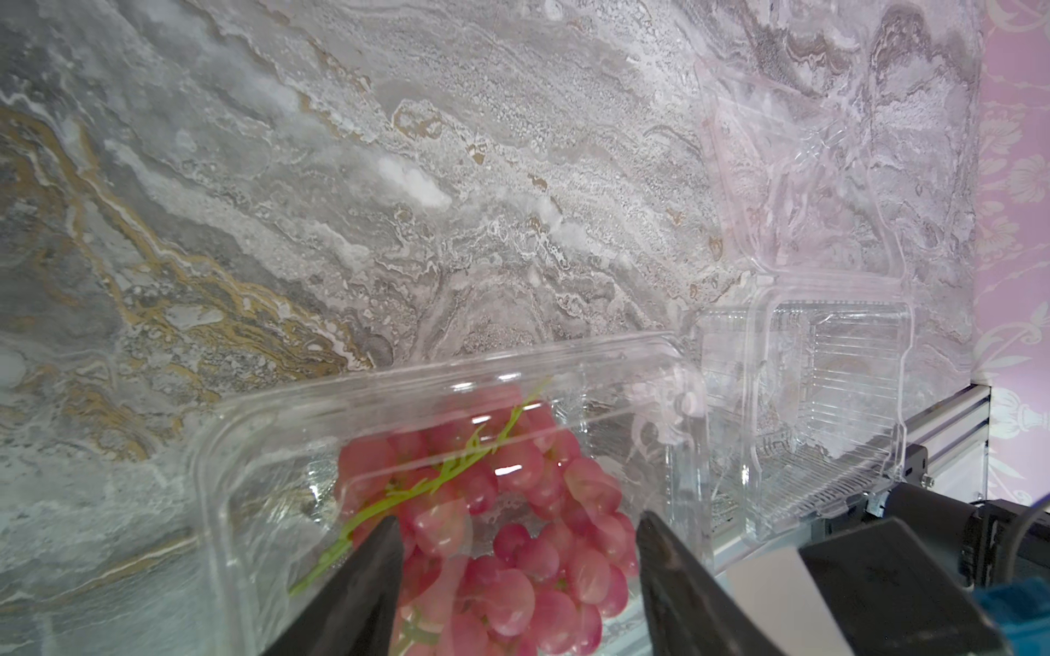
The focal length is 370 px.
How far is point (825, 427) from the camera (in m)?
0.321
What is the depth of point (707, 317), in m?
0.249
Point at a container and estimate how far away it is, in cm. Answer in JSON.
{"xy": [304, 454], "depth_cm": 14.9}
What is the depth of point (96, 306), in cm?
12.4
